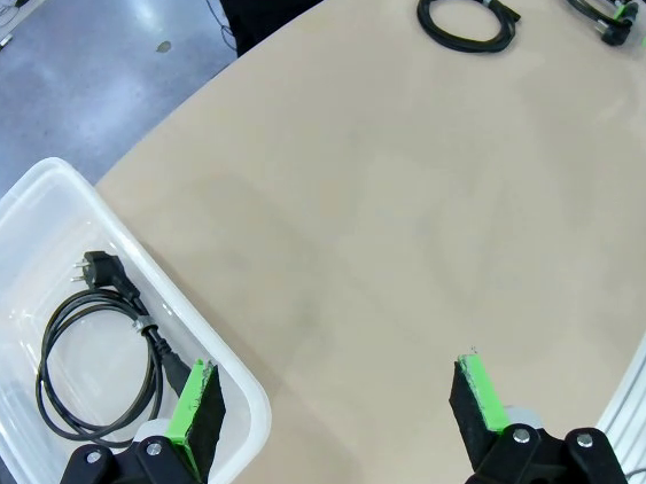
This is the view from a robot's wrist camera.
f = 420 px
What distance separates the spot at <435, 254> from the camera? In metres, please. Roughly is fine. Number only.
0.40
Checking: how far is the spot at <375, 410> from the spot at <353, 289>? In metres, please. Roughly is fine. Number only.
0.11
From where this photo was taken, how far away is the spot at <395, 60>? In metres, please. Roughly is fine. Number only.
0.50
Depth to the spot at <600, 45>, please. In metres, please. Roughly is fine. Number only.
0.51
